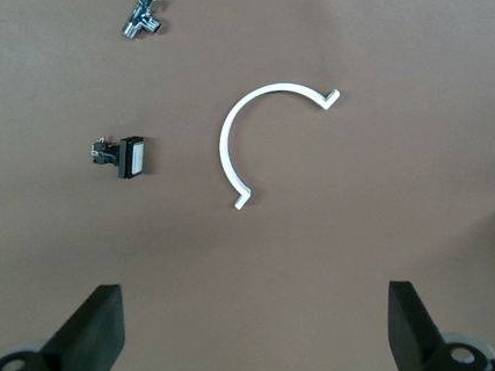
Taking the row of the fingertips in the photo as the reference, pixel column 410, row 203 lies above it.
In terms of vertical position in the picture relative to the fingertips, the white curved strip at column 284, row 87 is further up.
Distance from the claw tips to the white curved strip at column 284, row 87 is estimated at 42 cm.
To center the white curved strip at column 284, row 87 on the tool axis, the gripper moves 1 cm to the right and 7 cm up.
